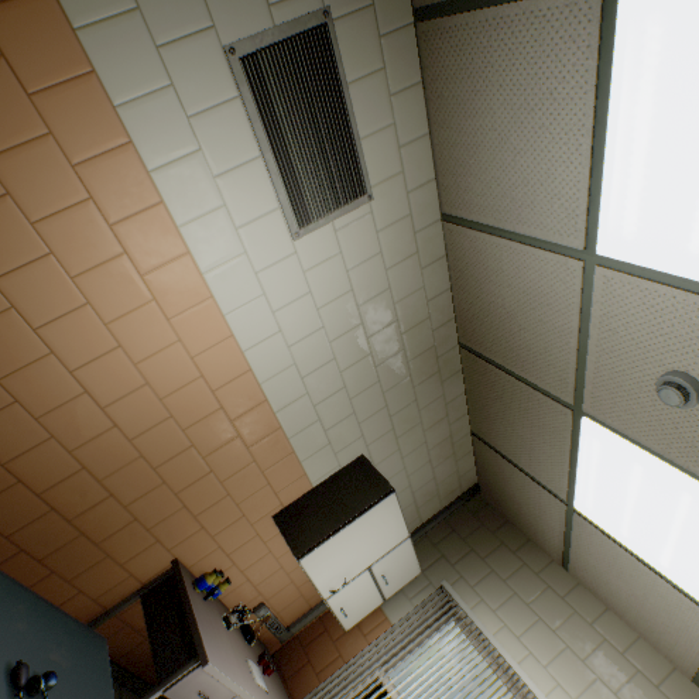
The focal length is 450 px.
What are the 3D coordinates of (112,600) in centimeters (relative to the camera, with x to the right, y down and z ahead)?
(-150, 159, 271)

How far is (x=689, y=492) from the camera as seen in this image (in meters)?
2.28

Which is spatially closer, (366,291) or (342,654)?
(366,291)

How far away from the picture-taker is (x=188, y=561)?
2.92 metres

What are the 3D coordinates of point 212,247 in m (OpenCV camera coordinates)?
(-0.66, -0.49, 2.17)

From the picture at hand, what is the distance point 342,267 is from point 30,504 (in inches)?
81.1

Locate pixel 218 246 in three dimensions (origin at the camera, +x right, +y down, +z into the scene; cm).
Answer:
(-64, -49, 218)

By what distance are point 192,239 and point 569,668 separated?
392cm

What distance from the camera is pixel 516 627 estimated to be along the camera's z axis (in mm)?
3616

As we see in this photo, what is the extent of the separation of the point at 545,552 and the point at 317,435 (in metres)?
2.46

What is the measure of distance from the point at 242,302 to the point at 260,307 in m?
0.11

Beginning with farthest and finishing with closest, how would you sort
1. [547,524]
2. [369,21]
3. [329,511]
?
[547,524], [329,511], [369,21]

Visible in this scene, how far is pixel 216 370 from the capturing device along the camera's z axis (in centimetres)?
245

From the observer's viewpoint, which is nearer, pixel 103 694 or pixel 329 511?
pixel 103 694

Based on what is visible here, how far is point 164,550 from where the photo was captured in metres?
2.77

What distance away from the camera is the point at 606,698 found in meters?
3.16

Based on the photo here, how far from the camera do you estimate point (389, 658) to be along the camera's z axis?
373cm

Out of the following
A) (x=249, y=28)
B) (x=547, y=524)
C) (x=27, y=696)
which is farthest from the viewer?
(x=547, y=524)

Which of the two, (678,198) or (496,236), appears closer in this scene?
(678,198)

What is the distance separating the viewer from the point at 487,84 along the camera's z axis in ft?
6.77

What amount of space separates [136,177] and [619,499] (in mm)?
3115

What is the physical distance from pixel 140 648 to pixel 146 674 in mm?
317

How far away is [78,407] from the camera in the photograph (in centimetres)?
213
